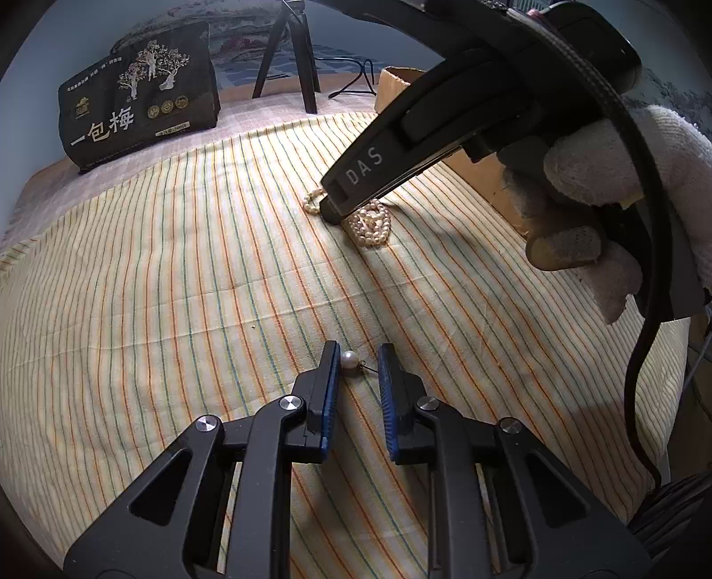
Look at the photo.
How much distance lies between the point at (x=394, y=156) and the point at (x=495, y=256), point to point, in centimetres? Digits only. 13.0
How much distance lies between the point at (x=494, y=175) and the point at (x=374, y=344), point to point, in centimetres? Digits only. 16.4
How much distance lies between the point at (x=159, y=246) and the point at (x=166, y=265), point to point, in centimetres? Digits only. 2.2
Distance of the point at (x=159, y=246) from the lens, in centimetres? Digits only. 15.0
camera to the point at (x=394, y=156) longer than camera to the point at (x=494, y=175)? True or false? false
What is the depth value of the point at (x=495, y=256), in centimetres? Digits only. 17.2
Tell me the distance from the camera to the point at (x=310, y=303). In centimetres, please. Digits only. 13.7
